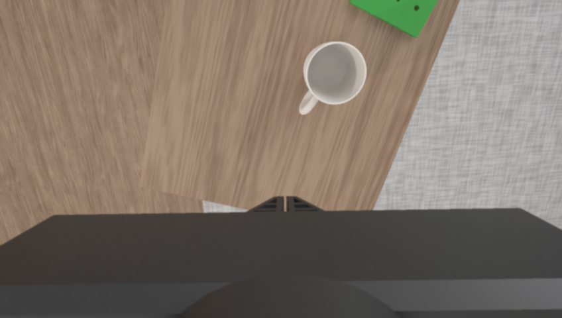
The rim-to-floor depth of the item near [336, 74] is 7.7 centimetres.
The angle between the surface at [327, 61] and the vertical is 90 deg.
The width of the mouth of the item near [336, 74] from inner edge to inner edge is 7.7 centimetres.
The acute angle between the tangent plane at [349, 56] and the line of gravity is 6 deg.
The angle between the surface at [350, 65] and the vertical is 7 deg.
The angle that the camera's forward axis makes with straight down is 21 deg.
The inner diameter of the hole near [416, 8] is 0.8 centimetres.
